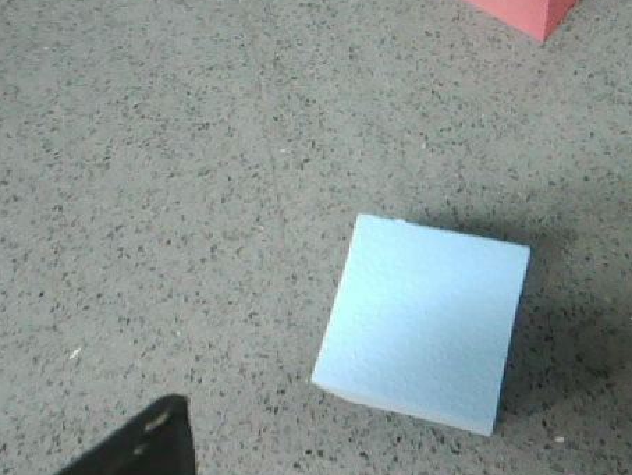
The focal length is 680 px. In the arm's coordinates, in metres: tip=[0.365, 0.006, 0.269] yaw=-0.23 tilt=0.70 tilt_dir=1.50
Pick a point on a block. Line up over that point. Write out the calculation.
Block: at (415, 343)
Spot straight below the gripper: (485, 468)
Error right in the picture ~ -0.017 m
Error up in the picture ~ 0.036 m
Picture right, in the arm's axes = (cos(yaw), sin(yaw)) = (cos(-0.23), sin(-0.23)) = (0.974, -0.228)
Picture up, in the arm's axes = (-sin(yaw), cos(yaw)) = (0.228, 0.974)
Move = error right * picture right + error up * picture up = -0.017 * (0.974, -0.228) + 0.036 * (0.228, 0.974) = (-0.008, 0.039) m
Goal = tip + move = (0.365, 0.006) + (-0.008, 0.039) = (0.357, 0.045) m
Length of the move = sqrt((-0.008)**2 + 0.039**2) = 0.040 m
Lined up to begin with (within 0.02 m)? 0.040 >= 0.02, so no
